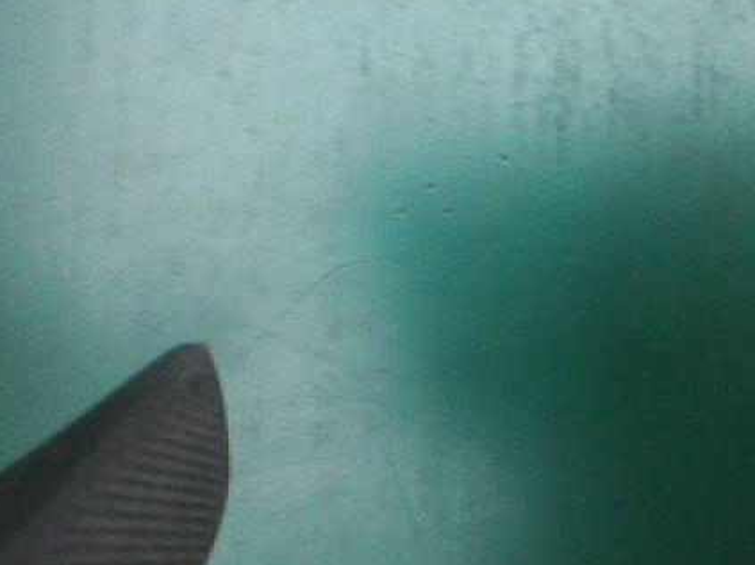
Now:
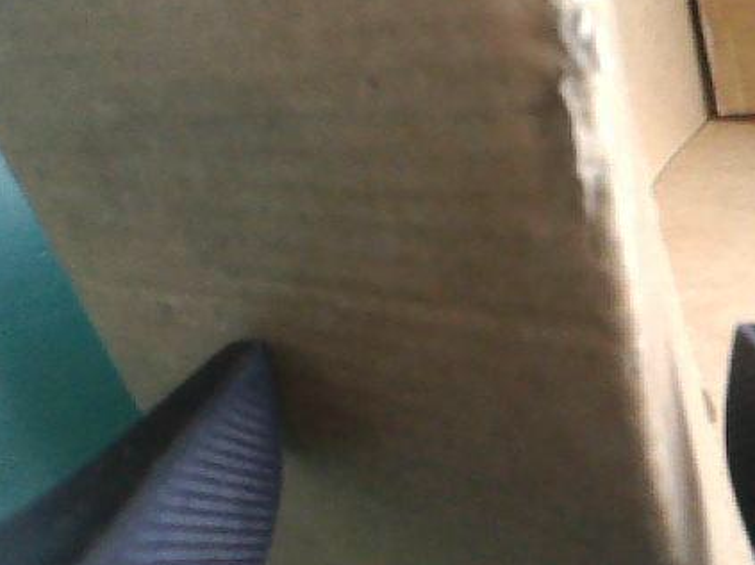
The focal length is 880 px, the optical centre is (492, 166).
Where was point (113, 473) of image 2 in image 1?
on the gripper
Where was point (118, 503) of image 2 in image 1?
on the gripper
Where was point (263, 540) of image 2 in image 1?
on the gripper
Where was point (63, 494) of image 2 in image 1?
on the gripper
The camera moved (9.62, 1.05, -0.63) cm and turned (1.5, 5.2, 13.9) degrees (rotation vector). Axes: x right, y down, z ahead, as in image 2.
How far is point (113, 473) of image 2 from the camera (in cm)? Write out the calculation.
Match in image 1: it moves with the camera, so can't triangulate
Depth ≈ 8.4 cm
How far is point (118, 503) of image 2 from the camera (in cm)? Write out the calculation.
Match in image 1: it moves with the camera, so can't triangulate
Depth ≈ 7.8 cm
